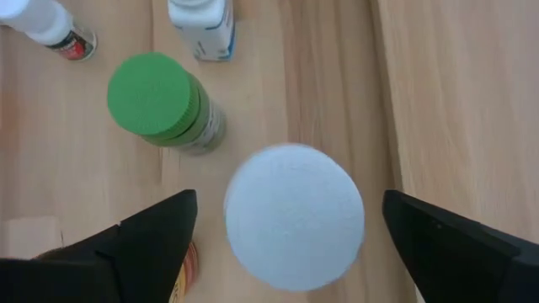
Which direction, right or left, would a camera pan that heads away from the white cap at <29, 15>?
Right
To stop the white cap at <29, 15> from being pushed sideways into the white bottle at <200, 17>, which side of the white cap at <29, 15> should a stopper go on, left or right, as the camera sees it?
Right
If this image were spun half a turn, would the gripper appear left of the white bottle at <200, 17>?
Yes
